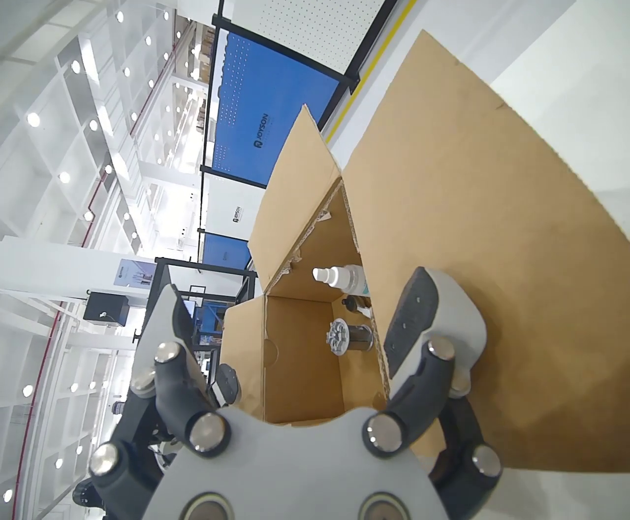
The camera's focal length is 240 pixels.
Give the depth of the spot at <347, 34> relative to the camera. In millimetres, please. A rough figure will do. 1563 mm
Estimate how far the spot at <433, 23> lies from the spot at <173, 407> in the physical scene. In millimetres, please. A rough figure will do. 1918 mm
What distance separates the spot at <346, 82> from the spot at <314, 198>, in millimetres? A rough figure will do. 2075 mm
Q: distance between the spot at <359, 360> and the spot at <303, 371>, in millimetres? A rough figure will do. 105 mm
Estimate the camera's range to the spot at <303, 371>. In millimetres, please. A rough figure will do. 446 mm
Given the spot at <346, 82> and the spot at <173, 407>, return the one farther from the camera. the spot at <346, 82>
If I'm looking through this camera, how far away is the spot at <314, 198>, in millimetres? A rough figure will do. 274 mm
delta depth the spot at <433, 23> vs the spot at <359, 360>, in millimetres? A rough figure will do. 770 mm
